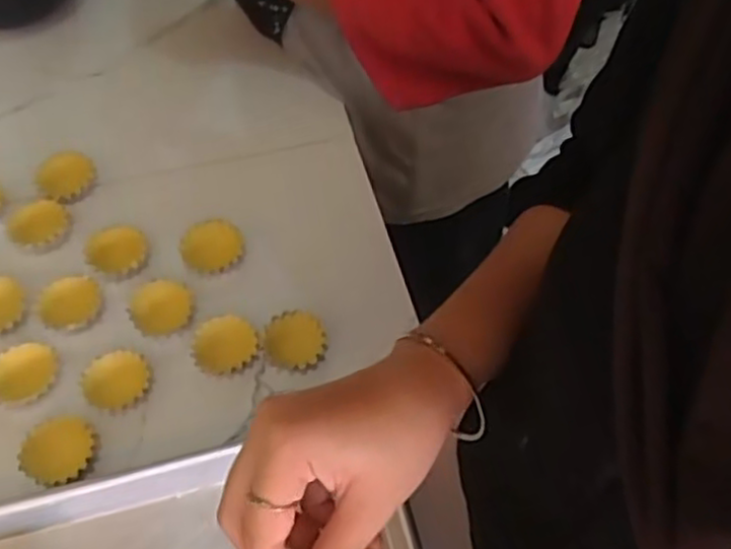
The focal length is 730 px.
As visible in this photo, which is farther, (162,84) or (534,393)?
(162,84)

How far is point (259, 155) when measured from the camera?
60.8cm

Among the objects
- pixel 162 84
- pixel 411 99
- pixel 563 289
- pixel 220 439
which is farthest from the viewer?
pixel 162 84

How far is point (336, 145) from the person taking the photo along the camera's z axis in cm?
60.5

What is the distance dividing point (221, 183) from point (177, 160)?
0.039 metres

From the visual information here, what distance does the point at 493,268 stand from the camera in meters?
0.374

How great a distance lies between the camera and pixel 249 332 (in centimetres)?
50.6

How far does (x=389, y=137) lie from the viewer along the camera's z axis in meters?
0.652

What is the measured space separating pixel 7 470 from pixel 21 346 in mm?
84

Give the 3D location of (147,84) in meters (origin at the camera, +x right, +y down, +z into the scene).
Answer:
(-0.191, -0.166, 0.644)

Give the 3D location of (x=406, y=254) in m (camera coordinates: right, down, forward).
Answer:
(0.047, -0.023, 0.847)

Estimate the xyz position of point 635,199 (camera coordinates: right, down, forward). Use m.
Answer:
(0.088, -0.025, 0.240)

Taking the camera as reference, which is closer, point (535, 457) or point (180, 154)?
point (535, 457)

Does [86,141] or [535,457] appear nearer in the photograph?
[535,457]

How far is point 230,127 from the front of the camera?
618 millimetres

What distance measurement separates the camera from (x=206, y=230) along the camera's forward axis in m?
0.545

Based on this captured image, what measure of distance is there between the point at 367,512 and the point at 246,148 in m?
0.385

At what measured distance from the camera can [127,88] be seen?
2.092 ft

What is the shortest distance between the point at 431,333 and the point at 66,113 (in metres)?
0.422

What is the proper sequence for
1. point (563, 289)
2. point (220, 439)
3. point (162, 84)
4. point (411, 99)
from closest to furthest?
point (563, 289), point (220, 439), point (411, 99), point (162, 84)

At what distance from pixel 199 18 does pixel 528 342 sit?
1.666 feet

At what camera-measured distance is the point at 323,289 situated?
53.5cm

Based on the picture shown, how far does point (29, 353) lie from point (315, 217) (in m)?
0.224
